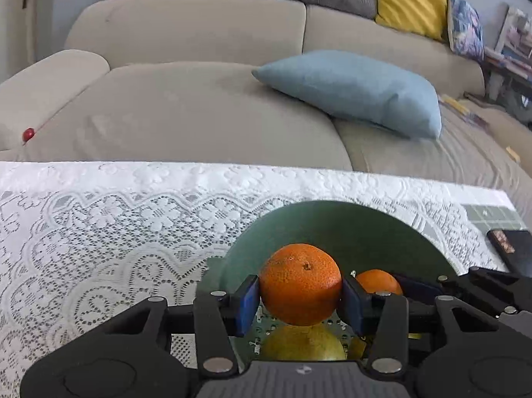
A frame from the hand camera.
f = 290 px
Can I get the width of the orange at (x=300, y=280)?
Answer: approximately 4.2 cm
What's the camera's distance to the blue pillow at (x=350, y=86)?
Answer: approximately 58.0 cm
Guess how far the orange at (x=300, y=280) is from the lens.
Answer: approximately 13.6 cm
